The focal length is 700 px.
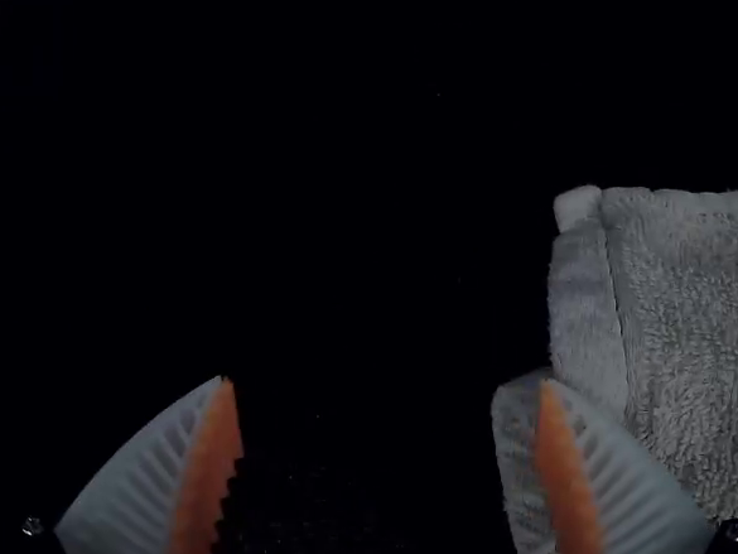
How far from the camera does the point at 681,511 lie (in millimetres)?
108

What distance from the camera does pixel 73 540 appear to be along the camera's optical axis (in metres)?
0.10

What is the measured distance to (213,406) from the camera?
5.47 inches

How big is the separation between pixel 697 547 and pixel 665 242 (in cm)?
8.0

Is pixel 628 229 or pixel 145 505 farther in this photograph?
pixel 628 229

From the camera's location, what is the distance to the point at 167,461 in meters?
0.12

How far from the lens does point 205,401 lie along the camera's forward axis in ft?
0.46

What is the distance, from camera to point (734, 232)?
15.0cm

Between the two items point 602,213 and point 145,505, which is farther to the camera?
point 602,213

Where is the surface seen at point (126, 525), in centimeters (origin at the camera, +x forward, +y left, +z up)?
(10.9, 4.3, -4.4)

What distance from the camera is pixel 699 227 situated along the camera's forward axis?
15.3cm

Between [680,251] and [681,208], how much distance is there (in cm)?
1.1

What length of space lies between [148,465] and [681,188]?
0.15 meters

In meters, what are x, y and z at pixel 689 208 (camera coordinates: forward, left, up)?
(0.156, -0.079, 0.017)

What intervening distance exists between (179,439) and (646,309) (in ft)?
0.35

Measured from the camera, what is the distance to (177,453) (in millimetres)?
126

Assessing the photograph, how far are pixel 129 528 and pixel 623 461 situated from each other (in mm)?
93

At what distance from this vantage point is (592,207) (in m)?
0.17

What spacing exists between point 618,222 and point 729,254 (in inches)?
1.19

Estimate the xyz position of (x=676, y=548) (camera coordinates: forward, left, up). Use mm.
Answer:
(101, -53, -47)
